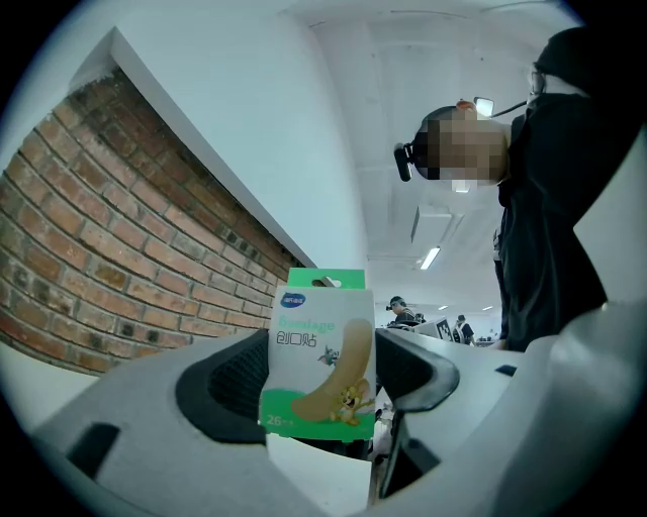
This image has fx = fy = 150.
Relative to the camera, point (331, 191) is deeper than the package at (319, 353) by 1.051 metres.
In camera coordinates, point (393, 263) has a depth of 4.144 metres.
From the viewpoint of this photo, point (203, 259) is 0.451 metres away.
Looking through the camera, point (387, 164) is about 1.851 metres away.
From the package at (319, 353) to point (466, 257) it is 4.548 metres.
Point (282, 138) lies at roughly 0.568 metres from the camera.
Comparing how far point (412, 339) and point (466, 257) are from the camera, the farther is point (466, 257).
